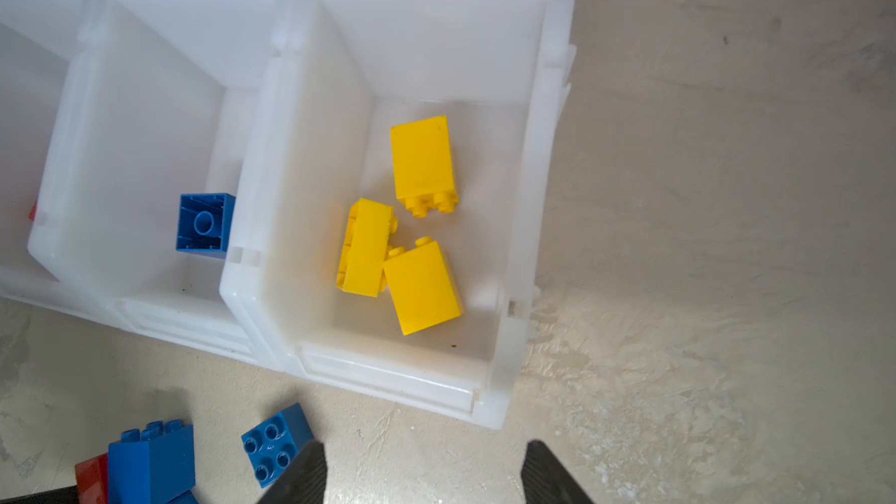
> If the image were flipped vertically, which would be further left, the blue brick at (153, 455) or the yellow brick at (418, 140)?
The blue brick.
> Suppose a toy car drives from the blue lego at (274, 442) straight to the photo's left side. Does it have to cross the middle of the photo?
No.
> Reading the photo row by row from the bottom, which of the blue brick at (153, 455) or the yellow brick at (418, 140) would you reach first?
The blue brick.
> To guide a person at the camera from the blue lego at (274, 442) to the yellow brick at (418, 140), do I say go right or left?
Right.
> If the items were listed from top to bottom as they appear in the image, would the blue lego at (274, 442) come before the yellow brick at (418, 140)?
No.
